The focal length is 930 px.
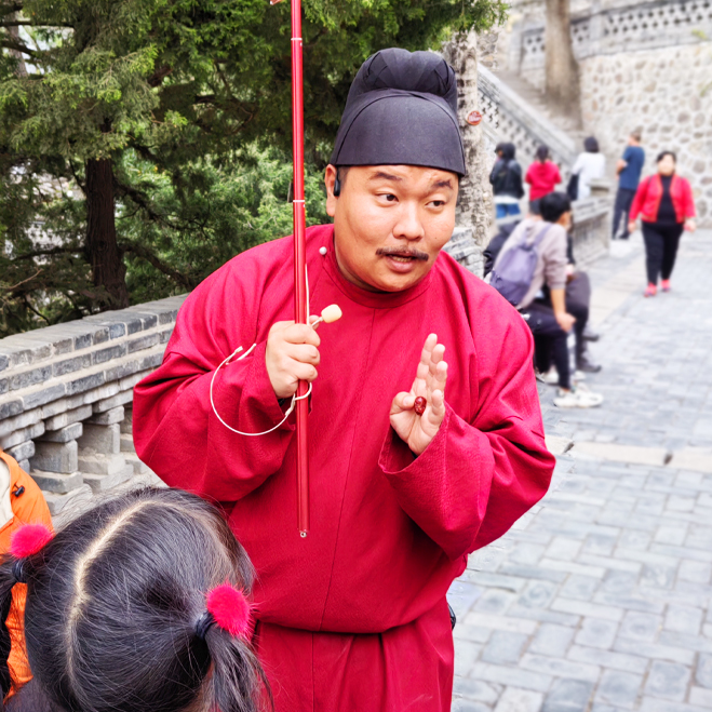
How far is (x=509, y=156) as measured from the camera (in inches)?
481

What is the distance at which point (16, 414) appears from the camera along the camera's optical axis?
9.03ft

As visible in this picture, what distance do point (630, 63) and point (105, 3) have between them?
57.6 feet

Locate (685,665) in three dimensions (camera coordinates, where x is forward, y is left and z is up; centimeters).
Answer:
(392, -139, -130)

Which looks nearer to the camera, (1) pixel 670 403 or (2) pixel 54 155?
(2) pixel 54 155

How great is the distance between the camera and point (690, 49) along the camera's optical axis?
18.1 m

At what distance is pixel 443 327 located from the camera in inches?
81.6

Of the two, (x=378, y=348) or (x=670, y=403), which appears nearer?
(x=378, y=348)

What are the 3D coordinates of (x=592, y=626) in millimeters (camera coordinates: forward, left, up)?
(4259, -1081, -1235)

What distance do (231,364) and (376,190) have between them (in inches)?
18.3

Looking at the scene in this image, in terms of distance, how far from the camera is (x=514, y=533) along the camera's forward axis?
5.08 m

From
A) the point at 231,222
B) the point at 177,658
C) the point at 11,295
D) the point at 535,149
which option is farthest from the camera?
the point at 535,149

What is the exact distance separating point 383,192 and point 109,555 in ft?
3.06

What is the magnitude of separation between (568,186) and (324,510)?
1413cm

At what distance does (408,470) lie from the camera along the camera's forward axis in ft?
5.71

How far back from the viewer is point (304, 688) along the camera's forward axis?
6.57 ft

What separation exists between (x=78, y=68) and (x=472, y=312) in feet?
5.96

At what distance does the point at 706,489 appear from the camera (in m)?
5.84

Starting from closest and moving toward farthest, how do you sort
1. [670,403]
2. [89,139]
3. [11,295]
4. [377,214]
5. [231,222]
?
[377,214] → [89,139] → [11,295] → [231,222] → [670,403]

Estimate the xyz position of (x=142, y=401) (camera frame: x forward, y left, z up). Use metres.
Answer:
(2.01, 0.46, -0.10)

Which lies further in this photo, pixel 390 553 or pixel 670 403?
pixel 670 403

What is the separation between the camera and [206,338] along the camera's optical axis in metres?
2.04

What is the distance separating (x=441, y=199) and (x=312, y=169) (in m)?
3.48
